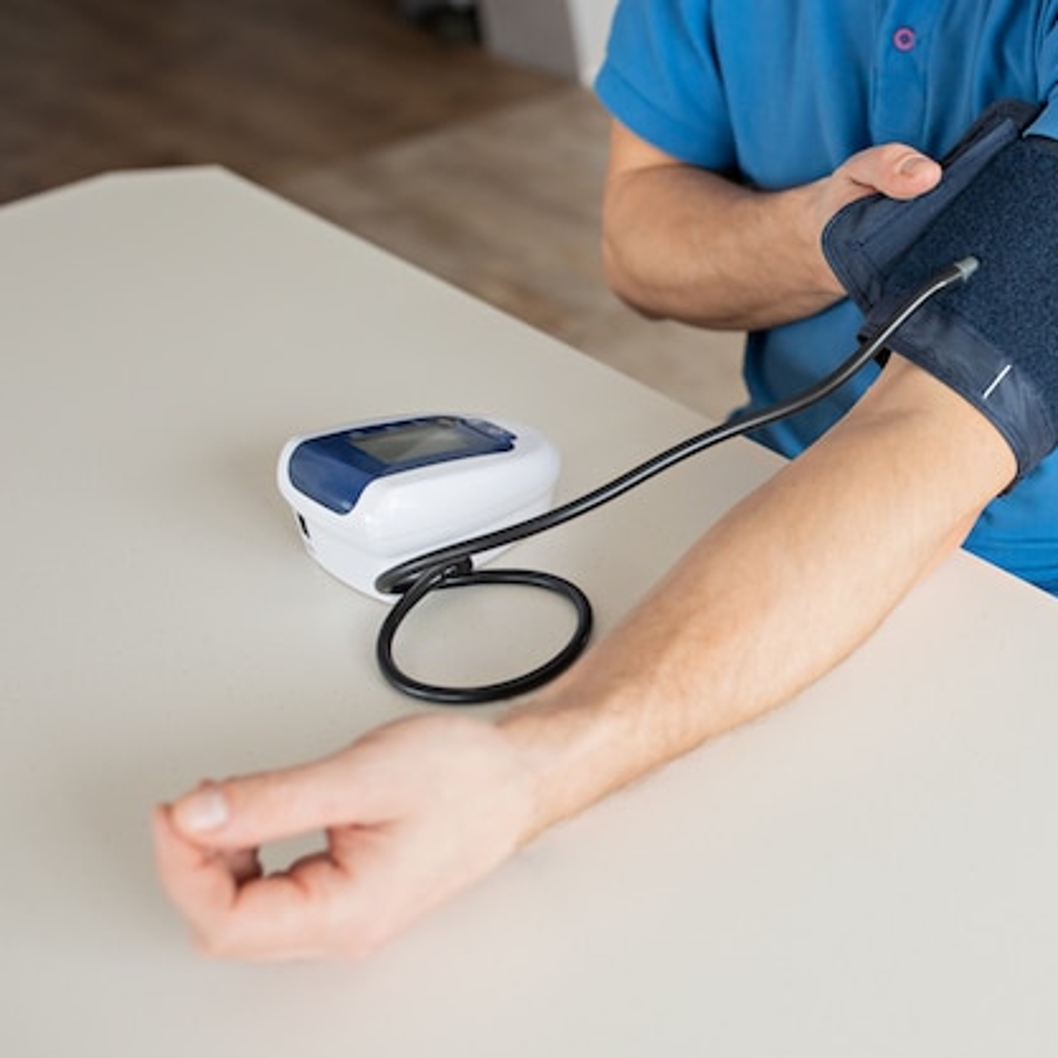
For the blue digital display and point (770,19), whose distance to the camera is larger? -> Point (770,19) is more distant.
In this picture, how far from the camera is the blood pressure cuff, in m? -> About 1.25 meters.
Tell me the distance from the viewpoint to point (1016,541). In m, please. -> I'd say 1.56 meters.
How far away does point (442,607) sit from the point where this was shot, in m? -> Roughly 1.27 meters.
